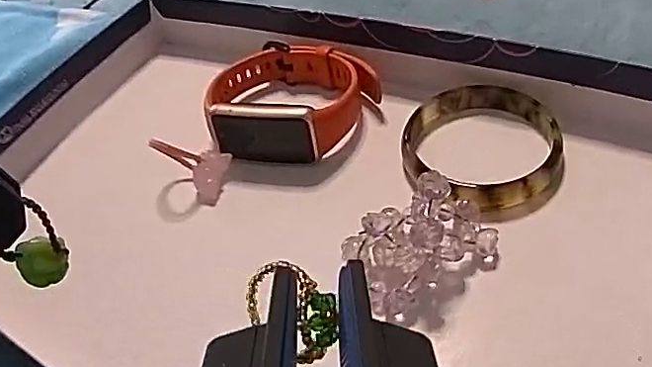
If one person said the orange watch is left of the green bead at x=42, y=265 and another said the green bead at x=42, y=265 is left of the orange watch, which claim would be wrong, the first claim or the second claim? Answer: The first claim.
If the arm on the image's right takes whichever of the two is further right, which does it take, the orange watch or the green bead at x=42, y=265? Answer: The orange watch.
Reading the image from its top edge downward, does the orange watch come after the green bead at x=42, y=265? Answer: No.
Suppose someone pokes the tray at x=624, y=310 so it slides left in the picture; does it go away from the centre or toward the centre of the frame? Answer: Toward the centre.
